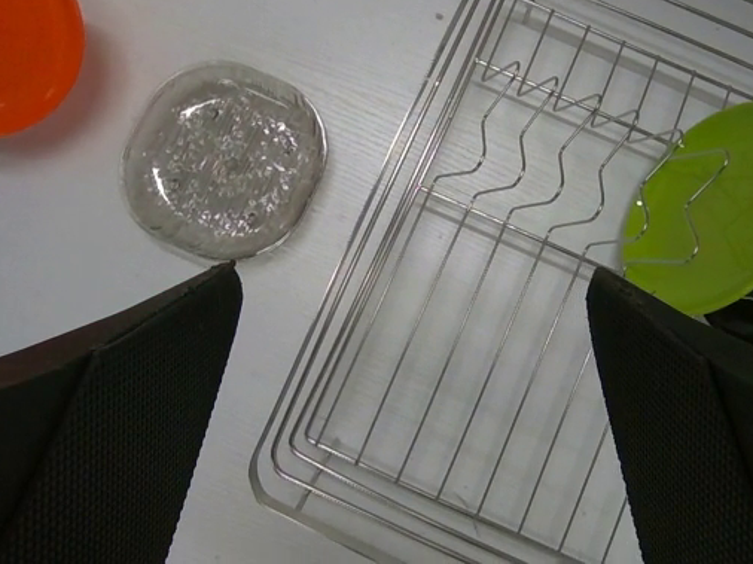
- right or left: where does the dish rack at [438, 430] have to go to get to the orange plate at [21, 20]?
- left
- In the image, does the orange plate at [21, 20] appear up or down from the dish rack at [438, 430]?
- up
